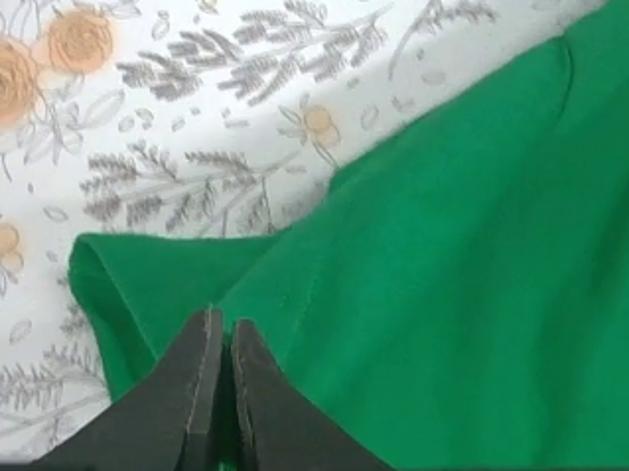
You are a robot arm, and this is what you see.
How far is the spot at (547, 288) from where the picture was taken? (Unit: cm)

32.0

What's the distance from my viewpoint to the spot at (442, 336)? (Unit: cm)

31.4

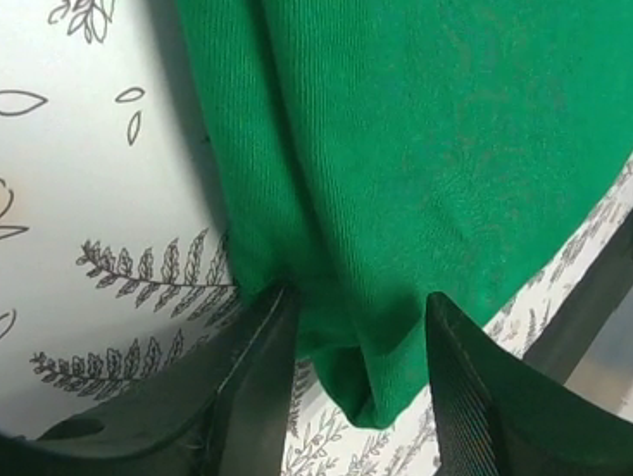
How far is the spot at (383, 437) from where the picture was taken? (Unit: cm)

24.6

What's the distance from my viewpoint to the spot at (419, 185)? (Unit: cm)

14.9

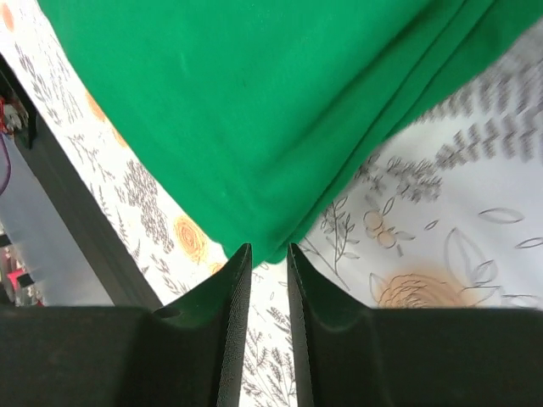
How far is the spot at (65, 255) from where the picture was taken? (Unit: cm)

49.2

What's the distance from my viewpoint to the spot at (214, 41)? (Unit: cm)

14.4

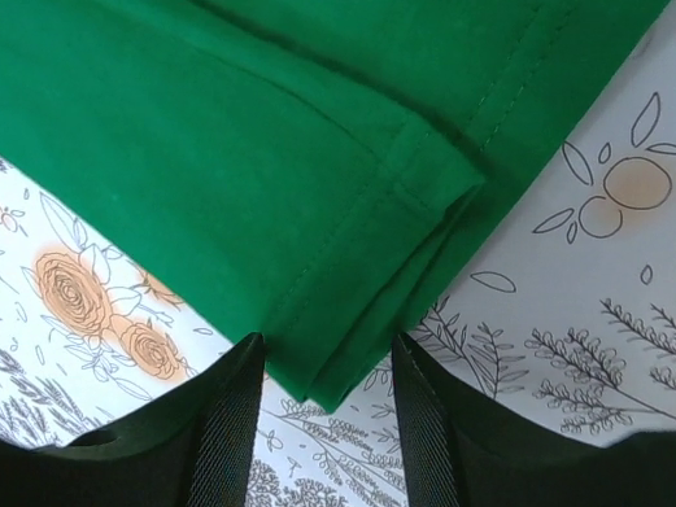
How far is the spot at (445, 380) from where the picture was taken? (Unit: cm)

10.5

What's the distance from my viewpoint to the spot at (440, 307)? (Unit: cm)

14.1

